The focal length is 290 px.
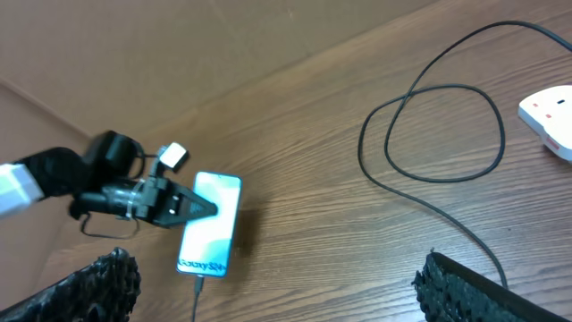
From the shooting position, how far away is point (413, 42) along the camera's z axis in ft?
1.889

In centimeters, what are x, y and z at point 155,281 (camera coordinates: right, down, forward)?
(-26.4, 25.1, 59.6)

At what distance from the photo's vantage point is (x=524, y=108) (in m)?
0.386

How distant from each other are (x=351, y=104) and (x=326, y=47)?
21.0 centimetres

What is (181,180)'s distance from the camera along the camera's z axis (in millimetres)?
726

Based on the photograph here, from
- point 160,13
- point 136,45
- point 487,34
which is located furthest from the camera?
point 136,45

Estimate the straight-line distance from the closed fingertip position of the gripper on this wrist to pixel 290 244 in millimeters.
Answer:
406

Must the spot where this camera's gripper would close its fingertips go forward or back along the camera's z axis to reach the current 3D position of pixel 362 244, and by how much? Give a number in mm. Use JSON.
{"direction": "forward", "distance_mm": 333}

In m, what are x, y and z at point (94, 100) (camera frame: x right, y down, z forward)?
(-0.575, -0.181, 0.875)

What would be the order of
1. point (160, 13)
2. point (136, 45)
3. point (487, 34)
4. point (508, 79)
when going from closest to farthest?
point (508, 79)
point (487, 34)
point (160, 13)
point (136, 45)

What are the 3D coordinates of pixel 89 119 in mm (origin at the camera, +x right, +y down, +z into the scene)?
(-634, -133, 942)

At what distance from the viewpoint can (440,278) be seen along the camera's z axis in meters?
0.085

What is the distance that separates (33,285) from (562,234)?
3.804ft

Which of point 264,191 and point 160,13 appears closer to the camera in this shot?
point 264,191

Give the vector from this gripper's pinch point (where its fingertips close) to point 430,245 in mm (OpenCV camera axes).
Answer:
(196, 79, 288)

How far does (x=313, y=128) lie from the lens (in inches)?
23.39

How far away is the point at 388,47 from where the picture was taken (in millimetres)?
604

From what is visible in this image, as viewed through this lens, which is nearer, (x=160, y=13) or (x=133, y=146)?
(x=133, y=146)

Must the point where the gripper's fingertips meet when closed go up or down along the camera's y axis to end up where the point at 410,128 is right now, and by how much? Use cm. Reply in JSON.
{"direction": "up", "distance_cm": 8.8}

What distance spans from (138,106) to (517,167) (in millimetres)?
929

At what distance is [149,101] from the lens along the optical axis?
2.853ft

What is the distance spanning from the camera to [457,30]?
537 mm

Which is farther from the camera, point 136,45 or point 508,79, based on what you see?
point 136,45

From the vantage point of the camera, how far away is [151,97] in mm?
856

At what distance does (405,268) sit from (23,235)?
1010mm

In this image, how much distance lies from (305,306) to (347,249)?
4.04 inches

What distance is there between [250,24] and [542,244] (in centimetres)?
64.7
